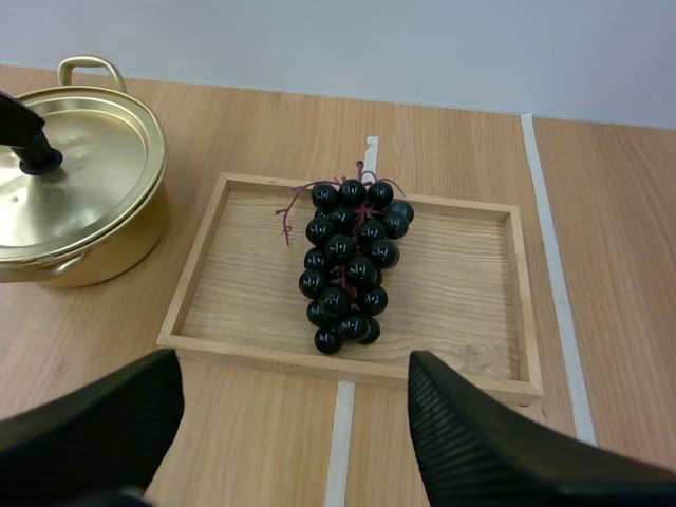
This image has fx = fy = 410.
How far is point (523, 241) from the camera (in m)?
0.325
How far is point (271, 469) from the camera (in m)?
0.258
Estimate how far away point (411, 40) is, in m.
0.385
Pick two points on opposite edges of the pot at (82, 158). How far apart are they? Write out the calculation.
True size ~ 18.9 cm
Edge pixels: (83, 56), (83, 285)
Apparent size = 285 - 56 = 229 px
